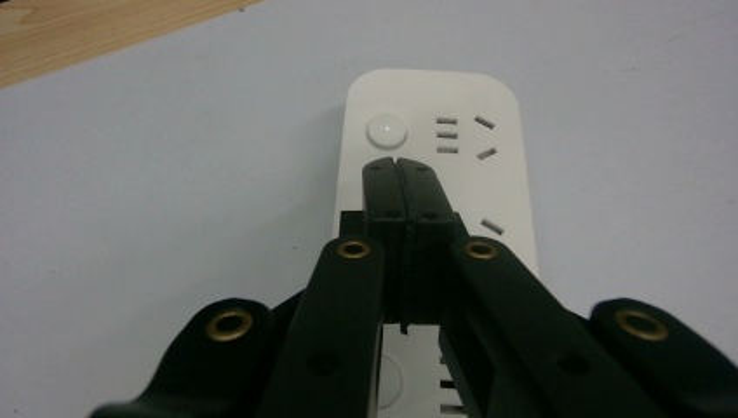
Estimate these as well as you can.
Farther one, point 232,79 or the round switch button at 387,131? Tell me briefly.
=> Point 232,79, by depth.
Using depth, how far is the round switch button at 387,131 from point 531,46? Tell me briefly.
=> Somewhere around 118 mm.
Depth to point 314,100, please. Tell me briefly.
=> Looks like 188 mm.
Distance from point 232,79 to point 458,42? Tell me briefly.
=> Approximately 122 mm.
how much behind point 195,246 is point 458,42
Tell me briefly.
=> by 49 mm
